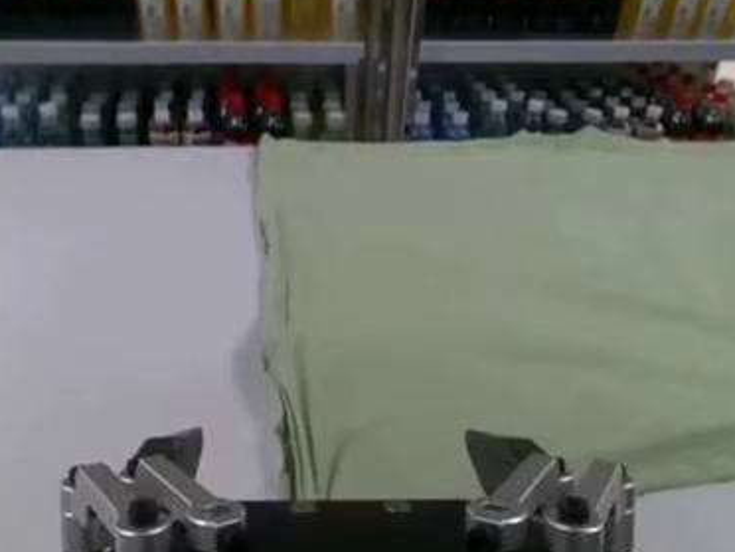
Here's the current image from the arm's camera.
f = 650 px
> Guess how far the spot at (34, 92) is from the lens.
Approx. 129.2 cm
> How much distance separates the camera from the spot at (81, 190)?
Approx. 51.8 cm
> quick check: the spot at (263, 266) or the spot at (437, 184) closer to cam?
The spot at (263, 266)
